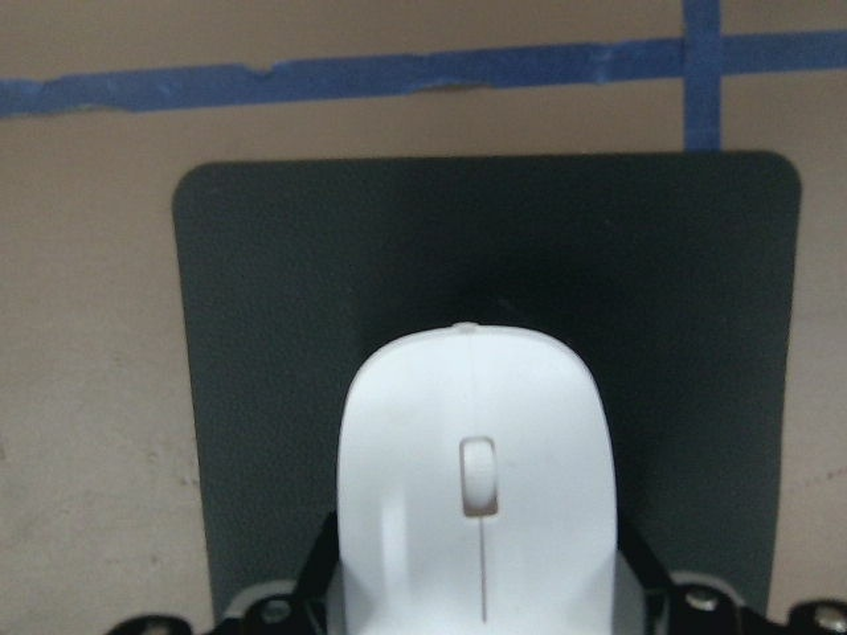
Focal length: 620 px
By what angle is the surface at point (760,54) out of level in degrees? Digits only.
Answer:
0
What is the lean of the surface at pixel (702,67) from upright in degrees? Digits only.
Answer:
90
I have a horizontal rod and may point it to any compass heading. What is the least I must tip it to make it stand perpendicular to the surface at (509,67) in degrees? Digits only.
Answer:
90
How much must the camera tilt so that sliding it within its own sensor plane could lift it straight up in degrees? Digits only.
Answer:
80
